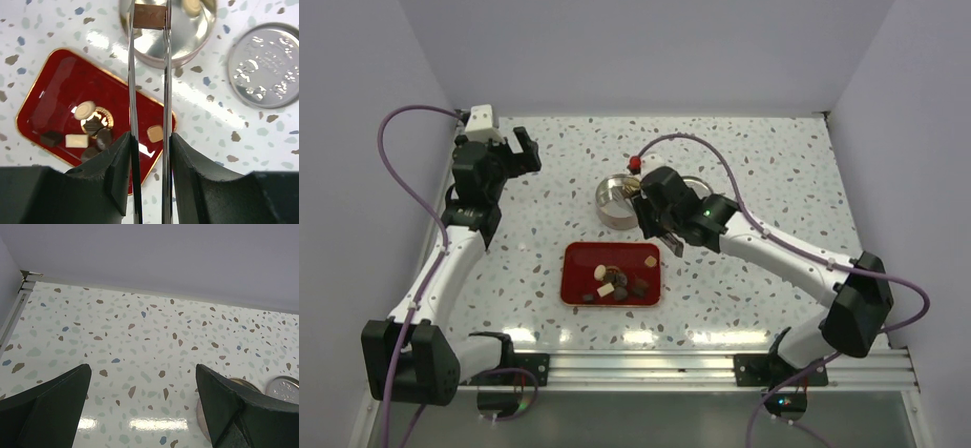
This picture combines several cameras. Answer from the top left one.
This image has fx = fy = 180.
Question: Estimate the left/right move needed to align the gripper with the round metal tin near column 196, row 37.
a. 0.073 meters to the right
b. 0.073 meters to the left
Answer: a. 0.073 meters to the right

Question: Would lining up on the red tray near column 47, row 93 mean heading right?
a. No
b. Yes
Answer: a. No

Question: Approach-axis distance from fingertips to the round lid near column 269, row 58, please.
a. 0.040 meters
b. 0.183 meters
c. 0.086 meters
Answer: b. 0.183 meters

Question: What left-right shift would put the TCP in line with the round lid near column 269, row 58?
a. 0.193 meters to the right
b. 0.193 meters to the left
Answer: a. 0.193 meters to the right

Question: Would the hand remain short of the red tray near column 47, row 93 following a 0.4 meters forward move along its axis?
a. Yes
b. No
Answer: b. No

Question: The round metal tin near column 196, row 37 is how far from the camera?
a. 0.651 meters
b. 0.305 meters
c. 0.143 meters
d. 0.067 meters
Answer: b. 0.305 meters

